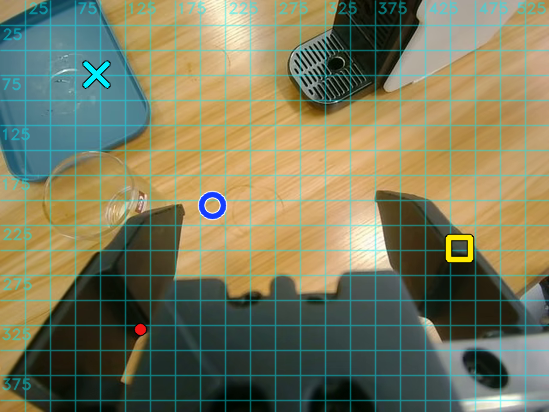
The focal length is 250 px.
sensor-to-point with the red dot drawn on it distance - 3.3 inches
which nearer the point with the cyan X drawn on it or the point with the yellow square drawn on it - the point with the yellow square drawn on it
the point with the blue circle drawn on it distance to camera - 11.4 inches
